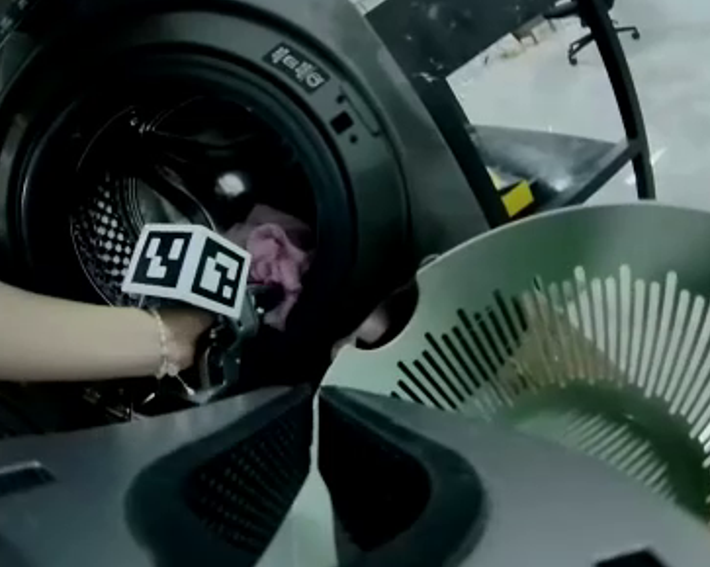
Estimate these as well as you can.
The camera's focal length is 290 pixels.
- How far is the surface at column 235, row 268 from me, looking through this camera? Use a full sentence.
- From the look of it, the surface at column 235, row 268 is 0.251 metres from the camera.
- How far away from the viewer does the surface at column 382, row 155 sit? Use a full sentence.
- The range from the camera to the surface at column 382, row 155 is 0.275 metres.
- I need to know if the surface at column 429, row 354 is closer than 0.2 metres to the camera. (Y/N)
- N
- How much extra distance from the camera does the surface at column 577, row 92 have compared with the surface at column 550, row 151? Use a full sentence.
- The surface at column 577, row 92 is farther from the camera than the surface at column 550, row 151 by 0.802 metres.
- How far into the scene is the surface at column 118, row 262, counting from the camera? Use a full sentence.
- From the look of it, the surface at column 118, row 262 is 0.519 metres from the camera.
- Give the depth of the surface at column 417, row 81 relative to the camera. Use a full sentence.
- The camera depth at the surface at column 417, row 81 is 0.376 metres.
